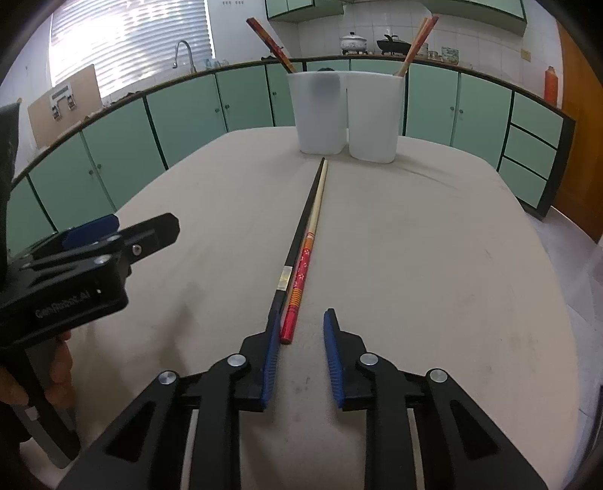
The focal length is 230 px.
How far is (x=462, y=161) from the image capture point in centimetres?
28.7

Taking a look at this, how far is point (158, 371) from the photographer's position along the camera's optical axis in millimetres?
110

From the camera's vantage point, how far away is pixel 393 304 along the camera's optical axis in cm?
13.3

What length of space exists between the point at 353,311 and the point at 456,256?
0.328 ft

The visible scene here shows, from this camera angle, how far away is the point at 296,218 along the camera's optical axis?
7.99 inches

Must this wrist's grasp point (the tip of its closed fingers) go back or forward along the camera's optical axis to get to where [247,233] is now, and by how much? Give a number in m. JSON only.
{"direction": "forward", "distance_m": 0.065}

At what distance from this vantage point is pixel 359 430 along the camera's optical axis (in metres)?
0.08

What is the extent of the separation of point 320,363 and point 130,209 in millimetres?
336

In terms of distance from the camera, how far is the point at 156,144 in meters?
1.12

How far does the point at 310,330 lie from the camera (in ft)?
0.42

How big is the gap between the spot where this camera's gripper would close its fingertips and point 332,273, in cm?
4.1

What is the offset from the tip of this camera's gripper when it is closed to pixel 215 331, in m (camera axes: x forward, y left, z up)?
(0.001, 0.054, -0.009)

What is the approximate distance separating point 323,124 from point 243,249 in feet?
0.68

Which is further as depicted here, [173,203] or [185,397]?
[173,203]

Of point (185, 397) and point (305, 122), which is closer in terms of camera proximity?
point (185, 397)

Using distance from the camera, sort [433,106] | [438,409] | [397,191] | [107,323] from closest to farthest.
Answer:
[438,409]
[107,323]
[397,191]
[433,106]

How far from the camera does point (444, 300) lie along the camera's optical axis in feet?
0.42

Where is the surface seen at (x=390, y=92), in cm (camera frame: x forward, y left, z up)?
(20.3, -10.3, 19.0)

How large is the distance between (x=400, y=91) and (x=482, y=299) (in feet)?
0.78

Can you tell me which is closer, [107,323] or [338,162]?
[107,323]

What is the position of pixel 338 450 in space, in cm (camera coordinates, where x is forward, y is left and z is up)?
(7.8, -1.7, -8.9)

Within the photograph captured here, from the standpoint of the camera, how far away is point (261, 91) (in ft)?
4.66

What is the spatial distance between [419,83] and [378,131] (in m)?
1.45

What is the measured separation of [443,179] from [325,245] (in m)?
0.20

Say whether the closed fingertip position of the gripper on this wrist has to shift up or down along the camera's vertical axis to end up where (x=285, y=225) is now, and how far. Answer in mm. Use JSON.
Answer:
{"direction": "up", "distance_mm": 63}

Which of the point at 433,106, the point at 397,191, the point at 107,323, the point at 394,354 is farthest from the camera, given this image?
the point at 433,106

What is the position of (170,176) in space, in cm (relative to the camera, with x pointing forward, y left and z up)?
(33.0, 22.2, 13.5)
